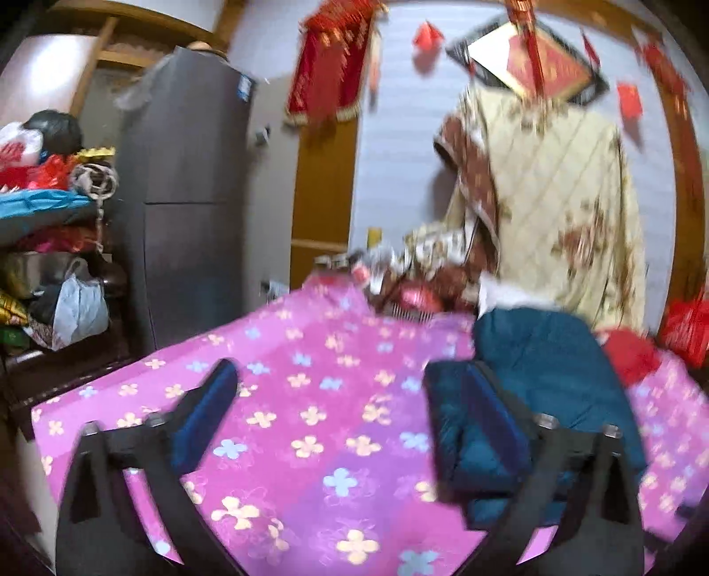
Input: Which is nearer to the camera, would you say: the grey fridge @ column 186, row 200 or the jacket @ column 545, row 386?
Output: jacket
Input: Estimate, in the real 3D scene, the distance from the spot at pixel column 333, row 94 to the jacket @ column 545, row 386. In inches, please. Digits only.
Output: 56.3
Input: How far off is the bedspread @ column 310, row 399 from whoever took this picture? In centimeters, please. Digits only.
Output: 41.2
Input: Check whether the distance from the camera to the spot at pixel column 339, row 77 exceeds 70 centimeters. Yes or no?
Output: yes
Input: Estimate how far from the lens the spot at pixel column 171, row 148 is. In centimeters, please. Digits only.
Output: 79.4
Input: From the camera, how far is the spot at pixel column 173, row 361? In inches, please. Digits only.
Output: 17.2
